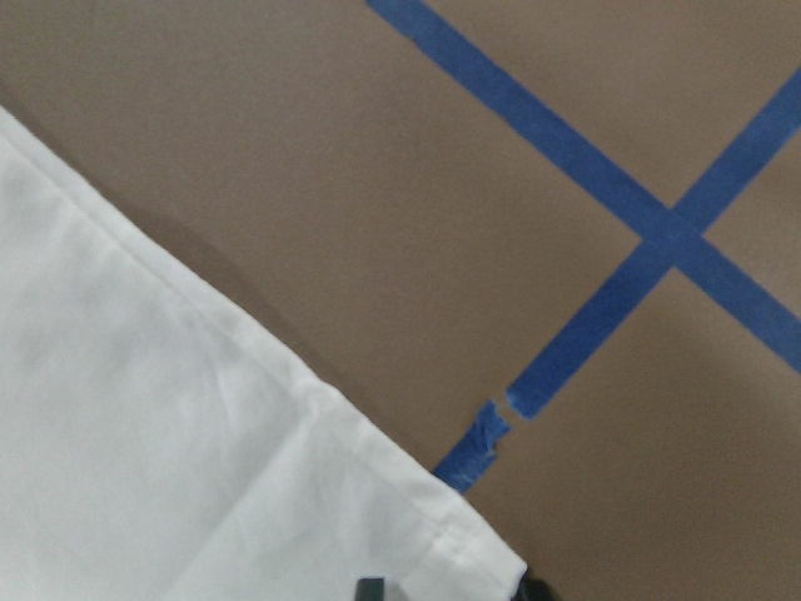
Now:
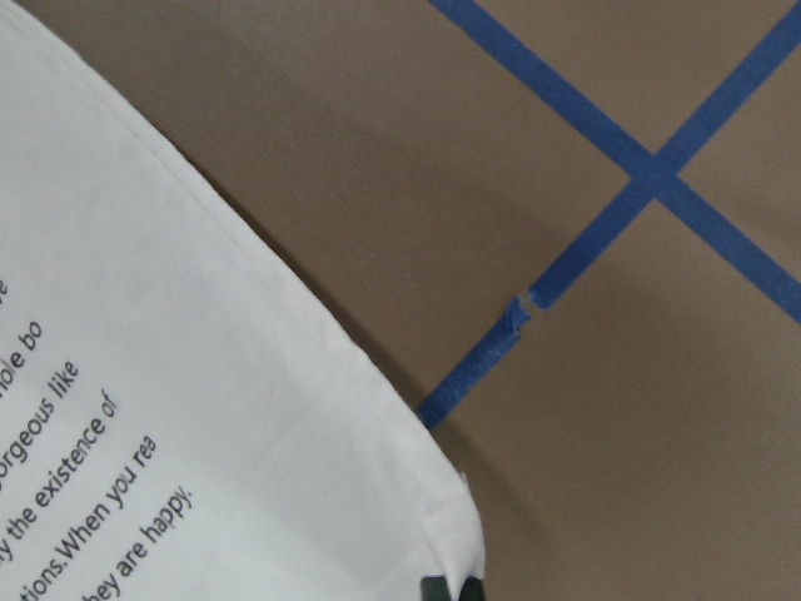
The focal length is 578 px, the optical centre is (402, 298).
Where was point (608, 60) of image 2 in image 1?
[607, 83]
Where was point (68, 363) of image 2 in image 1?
out of view
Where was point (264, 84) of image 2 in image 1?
[147, 111]
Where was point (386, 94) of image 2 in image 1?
[310, 125]
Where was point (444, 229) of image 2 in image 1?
[391, 307]
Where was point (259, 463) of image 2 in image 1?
out of view
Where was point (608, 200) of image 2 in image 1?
[612, 269]
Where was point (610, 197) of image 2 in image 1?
[614, 264]
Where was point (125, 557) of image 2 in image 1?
out of view
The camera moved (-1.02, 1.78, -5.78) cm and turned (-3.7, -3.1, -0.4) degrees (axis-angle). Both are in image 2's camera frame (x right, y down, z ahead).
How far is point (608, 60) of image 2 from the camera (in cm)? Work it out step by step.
Match in image 1: (607, 83)
Lens distortion: small
Corrected for the turn = (607, 83) rotated by (3.7, 3.1, 0.4) degrees = (651, 36)
Shift in x = 651 - 608 = 43 px
Pixels from centre = 651 - 402 = 249 px
Depth = (focal length · move right - pixels from centre · move ahead) / shift = (578 · (-1.02) - 249 · (-5.78)) / 43 = (-589.56 - (-1439.22)) / 43 = 849.66 / 43 = 19.8 cm
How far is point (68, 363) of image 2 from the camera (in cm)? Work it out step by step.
Match in image 1: out of view, so can't triangulate
Depth ≈ 20.6 cm
